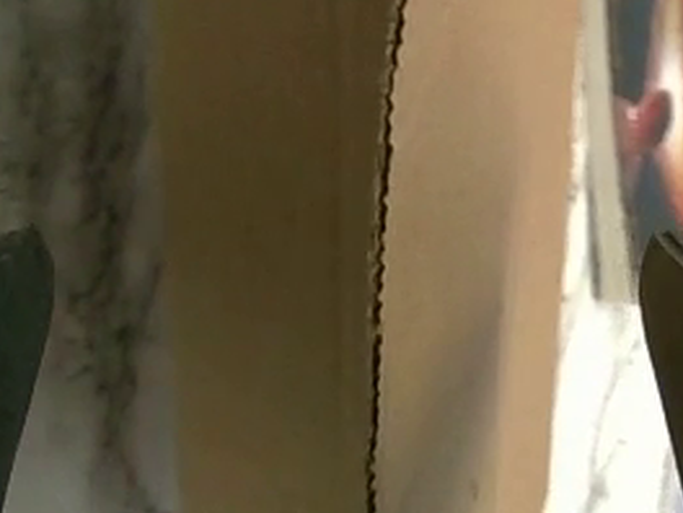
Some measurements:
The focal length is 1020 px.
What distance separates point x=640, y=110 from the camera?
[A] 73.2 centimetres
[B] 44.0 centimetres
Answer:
[B]
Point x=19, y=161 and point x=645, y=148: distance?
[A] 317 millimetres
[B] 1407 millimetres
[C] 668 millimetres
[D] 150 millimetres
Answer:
[A]
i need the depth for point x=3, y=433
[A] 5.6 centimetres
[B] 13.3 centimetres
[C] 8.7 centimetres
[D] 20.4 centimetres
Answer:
[B]
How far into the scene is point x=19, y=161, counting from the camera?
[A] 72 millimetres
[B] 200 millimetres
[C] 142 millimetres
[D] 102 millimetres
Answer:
[B]
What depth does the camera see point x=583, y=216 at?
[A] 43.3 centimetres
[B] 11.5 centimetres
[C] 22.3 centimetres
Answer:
[A]
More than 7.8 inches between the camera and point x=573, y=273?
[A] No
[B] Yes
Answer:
[B]
